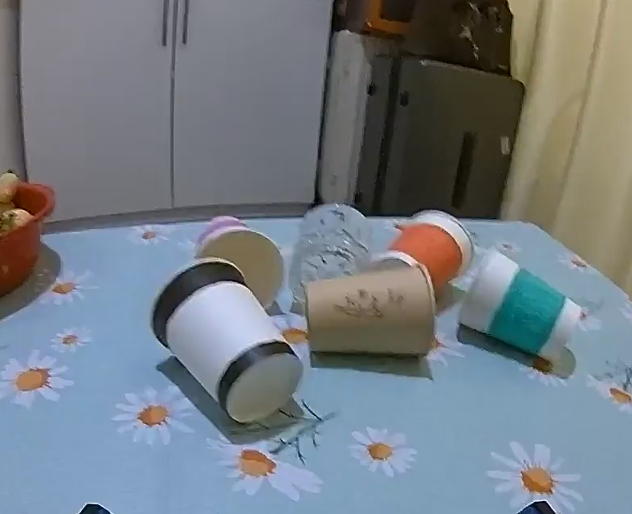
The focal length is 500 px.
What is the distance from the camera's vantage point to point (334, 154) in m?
1.696

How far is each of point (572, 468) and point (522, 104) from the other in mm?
1258

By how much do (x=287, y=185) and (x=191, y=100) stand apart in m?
0.462

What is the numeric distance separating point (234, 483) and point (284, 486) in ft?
0.091

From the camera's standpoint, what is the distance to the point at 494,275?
1.249 ft

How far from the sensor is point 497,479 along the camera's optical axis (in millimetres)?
262

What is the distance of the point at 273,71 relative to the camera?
158.9cm

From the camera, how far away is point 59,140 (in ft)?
4.805

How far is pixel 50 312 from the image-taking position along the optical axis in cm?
38.8

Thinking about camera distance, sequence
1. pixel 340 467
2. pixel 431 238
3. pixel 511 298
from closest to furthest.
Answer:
pixel 340 467
pixel 511 298
pixel 431 238

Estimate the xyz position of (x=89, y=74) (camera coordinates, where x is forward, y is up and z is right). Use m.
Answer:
(1.413, 0.625, -0.710)

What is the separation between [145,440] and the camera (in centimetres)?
26.9

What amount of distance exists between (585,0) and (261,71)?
1.016 m

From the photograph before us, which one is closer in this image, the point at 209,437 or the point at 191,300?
the point at 209,437

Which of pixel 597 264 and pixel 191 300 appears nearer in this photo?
pixel 191 300

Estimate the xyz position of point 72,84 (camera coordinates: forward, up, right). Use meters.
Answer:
(1.406, 0.596, -0.765)

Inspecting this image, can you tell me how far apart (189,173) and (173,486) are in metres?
1.519

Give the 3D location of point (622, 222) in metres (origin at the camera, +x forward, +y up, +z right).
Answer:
(1.051, 0.122, 0.741)

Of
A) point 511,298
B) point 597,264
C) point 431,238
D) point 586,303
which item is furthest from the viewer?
point 597,264

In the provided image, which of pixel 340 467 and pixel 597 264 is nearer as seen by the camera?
pixel 340 467

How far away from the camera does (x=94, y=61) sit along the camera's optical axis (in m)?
1.400

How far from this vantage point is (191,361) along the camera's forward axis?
0.291 m

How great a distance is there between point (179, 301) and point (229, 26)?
4.702 ft
